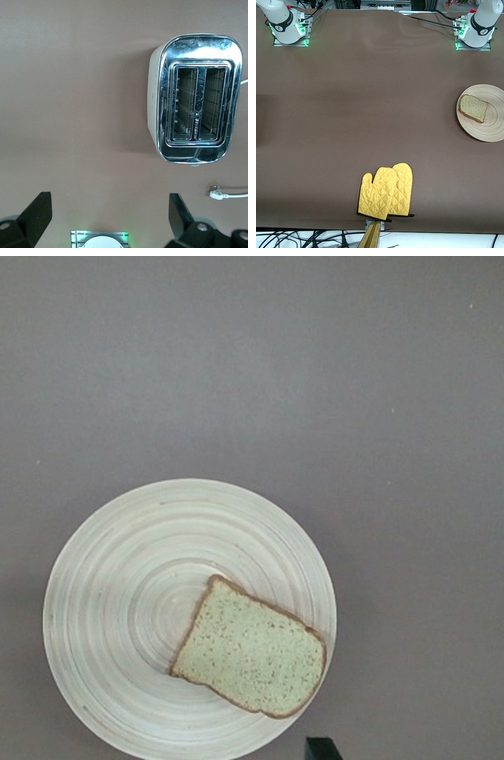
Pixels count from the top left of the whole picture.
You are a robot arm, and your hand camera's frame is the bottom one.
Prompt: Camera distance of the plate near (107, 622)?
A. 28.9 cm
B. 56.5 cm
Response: B

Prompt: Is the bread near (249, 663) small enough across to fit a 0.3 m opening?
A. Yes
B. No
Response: A

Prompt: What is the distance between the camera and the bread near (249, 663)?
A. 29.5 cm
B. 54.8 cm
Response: B

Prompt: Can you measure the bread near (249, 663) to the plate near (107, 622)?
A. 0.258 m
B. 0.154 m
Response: B

